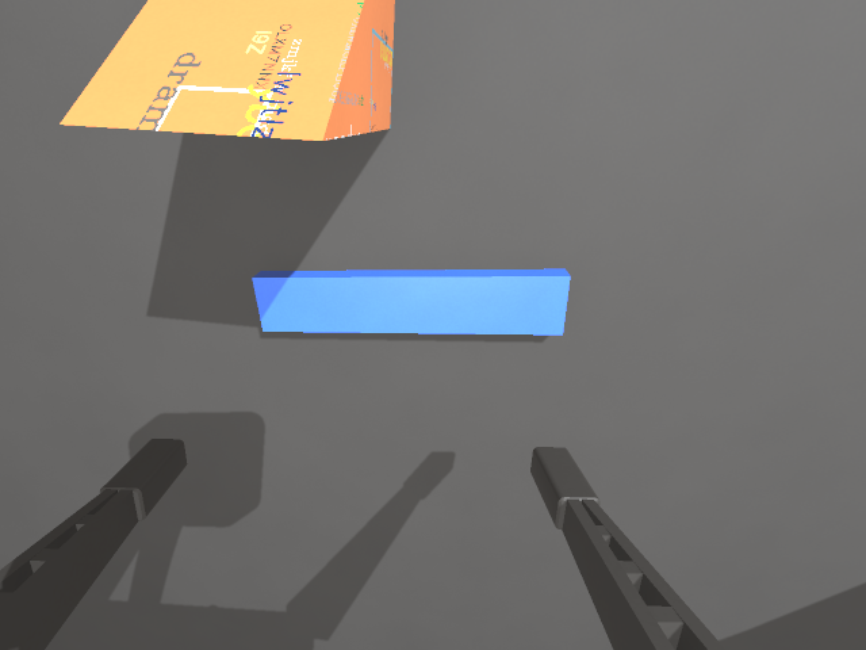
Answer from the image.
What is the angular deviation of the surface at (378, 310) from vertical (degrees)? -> 90°
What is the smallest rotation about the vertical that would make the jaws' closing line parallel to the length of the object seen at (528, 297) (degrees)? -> 4°
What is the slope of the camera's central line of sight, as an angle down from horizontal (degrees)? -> 64°
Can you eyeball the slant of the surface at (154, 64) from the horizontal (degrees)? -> 53°
